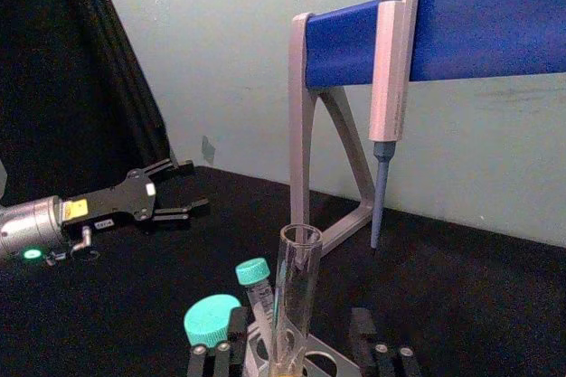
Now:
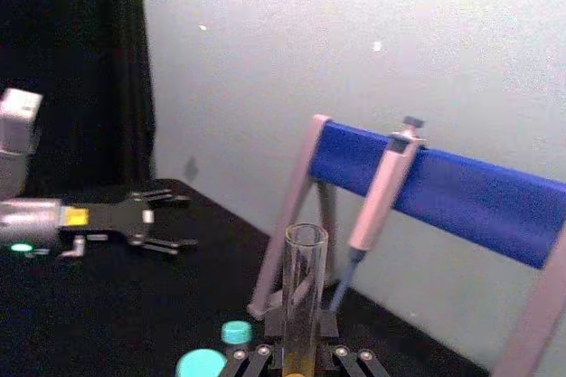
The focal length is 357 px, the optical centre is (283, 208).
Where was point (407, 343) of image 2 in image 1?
[481, 250]
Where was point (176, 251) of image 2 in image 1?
[187, 215]
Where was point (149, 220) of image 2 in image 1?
[153, 192]
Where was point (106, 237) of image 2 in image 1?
[113, 221]
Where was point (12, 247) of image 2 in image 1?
[22, 256]
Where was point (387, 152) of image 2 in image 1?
[381, 5]
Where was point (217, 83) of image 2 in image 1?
[201, 47]
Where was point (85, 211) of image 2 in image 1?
[85, 201]
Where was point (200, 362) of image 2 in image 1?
[209, 310]
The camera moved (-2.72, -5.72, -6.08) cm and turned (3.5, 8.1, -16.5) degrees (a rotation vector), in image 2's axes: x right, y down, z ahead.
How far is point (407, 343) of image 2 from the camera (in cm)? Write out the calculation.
Match in image 1: (481, 250)
Lens distortion: small
Without the rotation = (481, 250) rotated by (-3.5, -8.1, 16.5) degrees = (401, 314)
Parallax in y = 314 - 343 = -29 px
Pixels from centre = 314 - 208 = 106 px
Depth = (focal length * move down - pixels from centre * move ahead) / parallax = (357 * (-5.72) - 106 * (-6.08)) / (-29) = (-2042.04 - (-644.48)) / (-29) = -1397.56 / (-29) = 48.2 cm
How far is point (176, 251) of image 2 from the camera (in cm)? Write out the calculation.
Match in image 1: (187, 215)
Lens distortion: small
Without the rotation = (187, 215) rotated by (-3.5, -8.1, 16.5) degrees = (130, 201)
Parallax in y = 201 - 251 = -50 px
Pixels from centre = 201 - 208 = -7 px
Depth = (focal length * move down - pixels from centre * move ahead) / parallax = (357 * (-5.72) - (-7) * (-6.08)) / (-50) = (-2042.04 - 42.56) / (-50) = -2084.6 / (-50) = 41.7 cm
